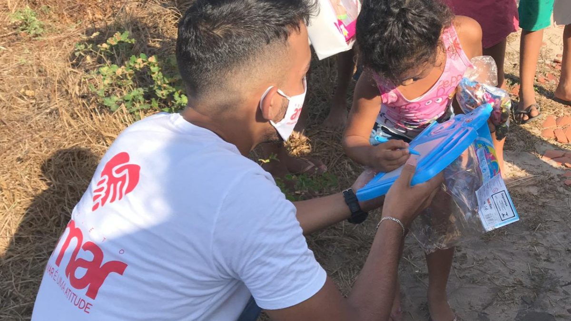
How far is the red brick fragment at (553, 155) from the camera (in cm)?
345.7
